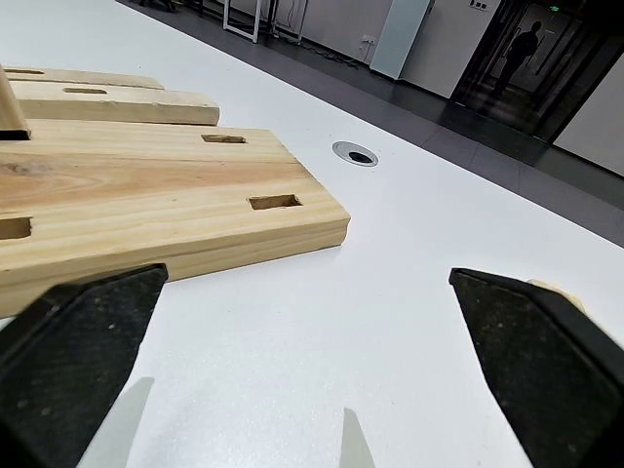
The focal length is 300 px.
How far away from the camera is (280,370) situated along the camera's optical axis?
13.7cm

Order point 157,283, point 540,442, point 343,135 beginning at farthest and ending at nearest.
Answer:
point 343,135 → point 157,283 → point 540,442

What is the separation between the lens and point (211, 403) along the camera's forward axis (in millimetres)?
120

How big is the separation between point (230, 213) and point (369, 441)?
134 millimetres

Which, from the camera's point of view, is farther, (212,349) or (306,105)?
(306,105)

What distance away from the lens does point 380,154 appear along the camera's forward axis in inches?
14.90

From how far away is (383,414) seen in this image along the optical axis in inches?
5.32

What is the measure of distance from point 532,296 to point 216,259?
14.1 cm

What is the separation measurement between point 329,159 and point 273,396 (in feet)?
0.84

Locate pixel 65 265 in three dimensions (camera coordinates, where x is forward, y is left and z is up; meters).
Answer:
(0.126, 0.104, -0.006)

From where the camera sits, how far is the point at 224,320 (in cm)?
14.7

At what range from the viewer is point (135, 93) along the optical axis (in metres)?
0.26

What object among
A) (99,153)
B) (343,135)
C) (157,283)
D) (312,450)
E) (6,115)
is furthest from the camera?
(343,135)

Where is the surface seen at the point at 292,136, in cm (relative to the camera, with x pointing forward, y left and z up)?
(34.1, 2.0, 13.2)

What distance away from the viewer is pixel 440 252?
25.0 cm

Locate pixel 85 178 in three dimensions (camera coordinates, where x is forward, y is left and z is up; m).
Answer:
(0.162, 0.122, 0.040)

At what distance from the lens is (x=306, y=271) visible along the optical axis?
0.617 feet

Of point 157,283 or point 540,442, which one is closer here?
point 540,442

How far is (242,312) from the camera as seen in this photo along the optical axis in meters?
0.15

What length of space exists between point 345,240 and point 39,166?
0.619 ft

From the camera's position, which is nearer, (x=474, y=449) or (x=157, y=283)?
(x=157, y=283)

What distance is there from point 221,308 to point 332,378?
6.5 cm
